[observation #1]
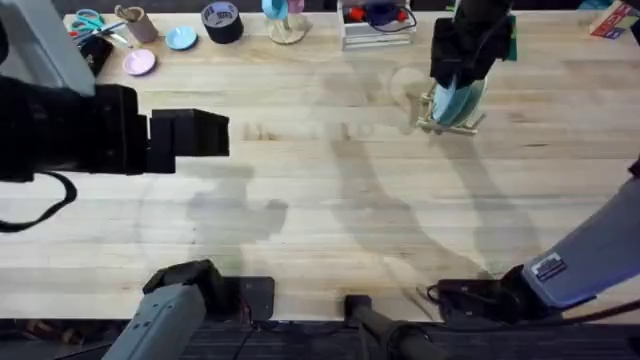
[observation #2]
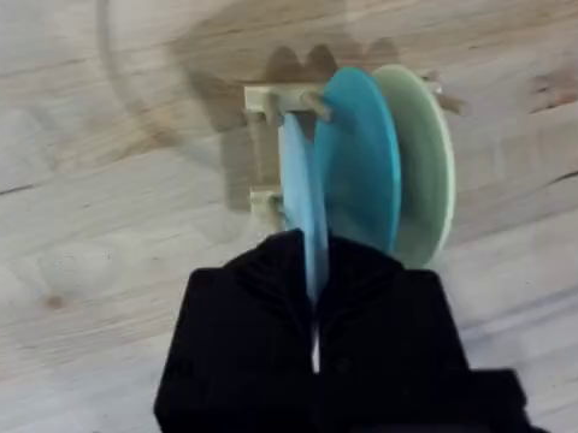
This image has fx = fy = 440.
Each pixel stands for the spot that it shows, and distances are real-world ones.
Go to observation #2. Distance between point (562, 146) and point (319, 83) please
Looks like 19 centimeters.
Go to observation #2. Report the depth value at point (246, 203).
Point (246, 203) sits about 31 centimeters away.
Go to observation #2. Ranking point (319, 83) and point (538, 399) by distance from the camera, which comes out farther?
Point (538, 399) is deeper.
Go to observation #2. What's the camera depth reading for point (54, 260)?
Somewhere near 31 centimeters.
